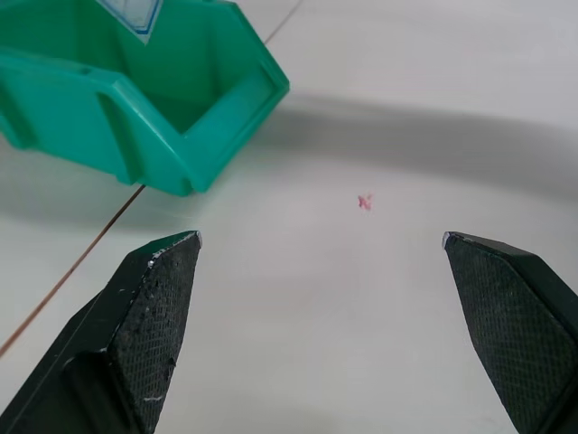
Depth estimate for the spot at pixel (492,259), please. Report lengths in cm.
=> Maybe 7.9 cm.
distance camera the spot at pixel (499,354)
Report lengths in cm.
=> Close to 7.6 cm.
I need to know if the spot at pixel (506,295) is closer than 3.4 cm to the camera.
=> no
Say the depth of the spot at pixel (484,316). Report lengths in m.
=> Looks like 0.082 m.
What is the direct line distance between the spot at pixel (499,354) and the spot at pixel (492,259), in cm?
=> Just about 2.0 cm.
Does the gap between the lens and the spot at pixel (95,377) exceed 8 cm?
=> no
